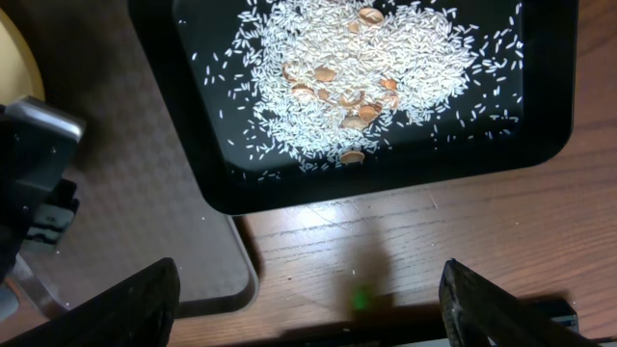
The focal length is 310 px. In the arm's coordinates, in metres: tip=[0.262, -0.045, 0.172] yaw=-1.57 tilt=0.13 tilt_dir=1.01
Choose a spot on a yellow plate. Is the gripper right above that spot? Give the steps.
Yellow plate: pixel (20, 81)
Spot straight below the gripper: (330, 137)
Gap right in the picture: about -0.275 m
Gap up in the picture: about 0.042 m
Picture right, in the arm's axes = (cos(yaw), sin(yaw)) = (cos(-1.57), sin(-1.57)) = (0.001, -1.000)
Picture up, in the arm's axes = (-sin(yaw), cos(yaw)) = (1.000, 0.001)
Move = gap right * picture right + gap up * picture up = -0.275 * (0.001, -1.000) + 0.042 * (1.000, 0.001) = (0.042, 0.275) m
New position = tip + move = (0.262, -0.045) + (0.042, 0.275) = (0.304, 0.230) m
Length of the move = sqrt(0.042^2 + 0.275^2) = 0.278 m
Lined up (within 0.02 m)? 0.278 >= 0.02, so no
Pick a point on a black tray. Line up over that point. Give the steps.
Black tray: pixel (176, 33)
Spot straight below the gripper: (330, 137)
Gap right in the picture: about -0.124 m
Gap up in the picture: about 0.081 m
Picture right, in the arm's axes = (cos(yaw), sin(yaw)) = (cos(-1.57), sin(-1.57)) = (0.001, -1.000)
Picture up, in the arm's axes = (-sin(yaw), cos(yaw)) = (1.000, 0.001)
Move = gap right * picture right + gap up * picture up = -0.124 * (0.001, -1.000) + 0.081 * (1.000, 0.001) = (0.081, 0.124) m
New position = tip + move = (0.262, -0.045) + (0.081, 0.124) = (0.343, 0.079) m
Length of the move = sqrt(0.081^2 + 0.124^2) = 0.148 m
Lined up before the move (within 0.02 m)? 0.148 >= 0.02, so no
